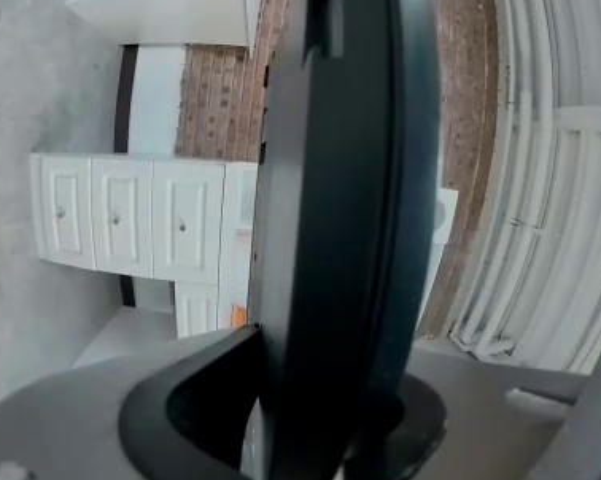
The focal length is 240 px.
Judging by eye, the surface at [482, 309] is 159.1 centimeters from the camera.
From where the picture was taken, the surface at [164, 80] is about 99.2 centimeters away.
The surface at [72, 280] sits 83.9 centimeters from the camera.
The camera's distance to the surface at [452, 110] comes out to 134.0 centimeters.
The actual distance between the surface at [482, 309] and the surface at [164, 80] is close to 260.0 centimeters.
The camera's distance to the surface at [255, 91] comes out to 112.7 centimeters.
